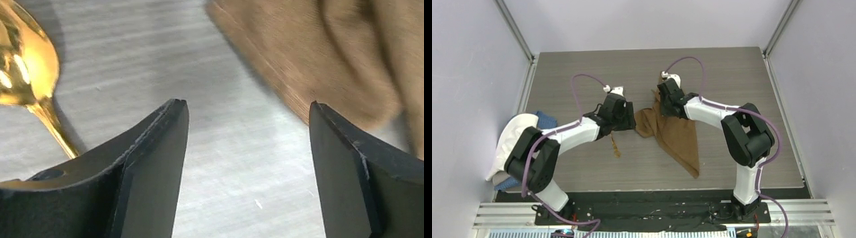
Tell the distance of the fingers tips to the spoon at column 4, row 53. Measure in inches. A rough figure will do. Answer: approx 4 inches
